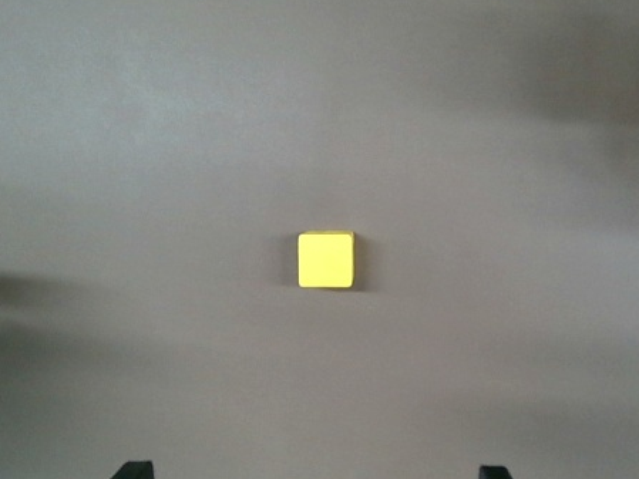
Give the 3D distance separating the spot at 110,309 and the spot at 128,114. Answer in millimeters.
201 mm
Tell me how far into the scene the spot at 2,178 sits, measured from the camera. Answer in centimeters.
59.3 cm
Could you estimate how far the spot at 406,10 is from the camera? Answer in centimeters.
52.8 cm
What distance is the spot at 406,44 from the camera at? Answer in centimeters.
53.1 cm
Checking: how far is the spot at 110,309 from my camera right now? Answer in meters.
0.591 m
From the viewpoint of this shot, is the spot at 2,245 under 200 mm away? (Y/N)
N
